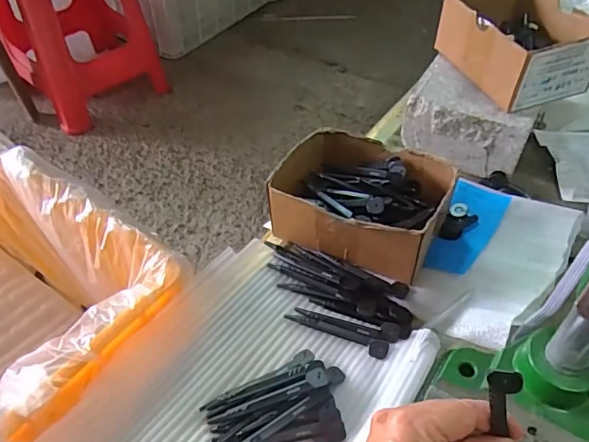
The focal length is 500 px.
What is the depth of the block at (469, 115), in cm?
61.2
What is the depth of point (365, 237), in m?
0.49
